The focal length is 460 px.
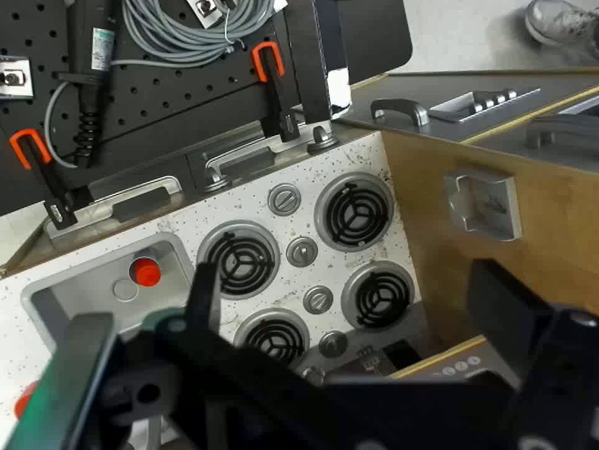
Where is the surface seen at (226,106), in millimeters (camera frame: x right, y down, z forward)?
(-82, -133, 509)

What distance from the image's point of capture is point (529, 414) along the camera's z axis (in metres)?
0.081

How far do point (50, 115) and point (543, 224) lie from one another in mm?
501

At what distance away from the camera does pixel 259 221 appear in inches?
27.78

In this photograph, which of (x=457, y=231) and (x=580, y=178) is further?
(x=457, y=231)

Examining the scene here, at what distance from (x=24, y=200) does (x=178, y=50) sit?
235 millimetres

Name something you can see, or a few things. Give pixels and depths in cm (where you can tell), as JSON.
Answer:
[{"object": "cup", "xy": [24, 400]}, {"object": "tall wooden side panel", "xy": [568, 249], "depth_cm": 43.5}]

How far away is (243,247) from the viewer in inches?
27.77

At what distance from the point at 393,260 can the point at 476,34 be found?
849 millimetres

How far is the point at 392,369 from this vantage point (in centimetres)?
75.7

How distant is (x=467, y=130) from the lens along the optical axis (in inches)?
23.46

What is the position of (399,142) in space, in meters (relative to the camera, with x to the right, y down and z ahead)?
(0.142, -0.119, 0.670)

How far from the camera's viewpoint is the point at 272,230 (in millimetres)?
714

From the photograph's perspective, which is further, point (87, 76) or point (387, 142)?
point (387, 142)

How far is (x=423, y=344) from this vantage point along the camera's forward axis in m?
0.810

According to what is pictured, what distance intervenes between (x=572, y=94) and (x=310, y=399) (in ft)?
2.002

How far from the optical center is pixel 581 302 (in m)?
0.443

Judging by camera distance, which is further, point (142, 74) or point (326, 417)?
point (142, 74)
